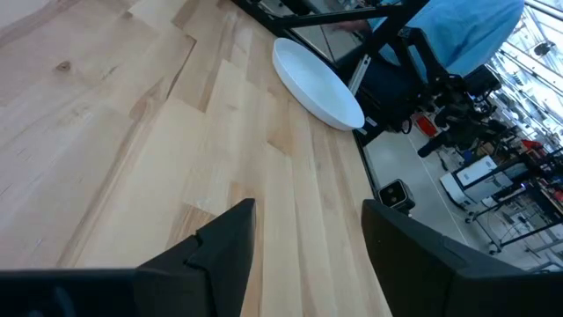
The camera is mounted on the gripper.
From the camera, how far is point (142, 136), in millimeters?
211 millimeters
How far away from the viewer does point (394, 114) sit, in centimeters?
86 centimeters
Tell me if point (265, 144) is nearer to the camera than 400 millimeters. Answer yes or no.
yes
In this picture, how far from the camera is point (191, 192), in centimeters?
21 centimeters
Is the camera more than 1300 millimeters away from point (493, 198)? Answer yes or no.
yes
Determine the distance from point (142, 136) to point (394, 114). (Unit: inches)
31 inches
